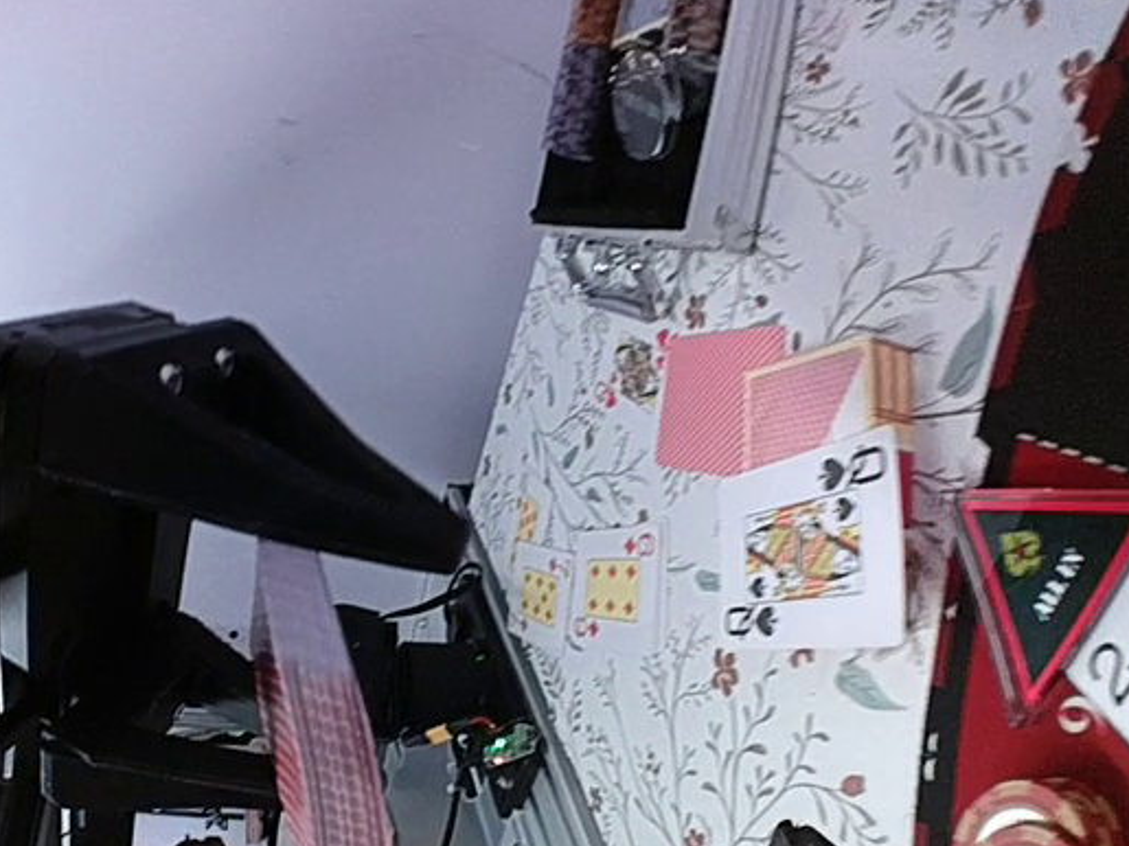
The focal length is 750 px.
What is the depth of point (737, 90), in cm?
26.2
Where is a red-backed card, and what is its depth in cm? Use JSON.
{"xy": [709, 364], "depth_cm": 31.9}
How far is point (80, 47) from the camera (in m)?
0.427
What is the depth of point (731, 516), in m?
0.263
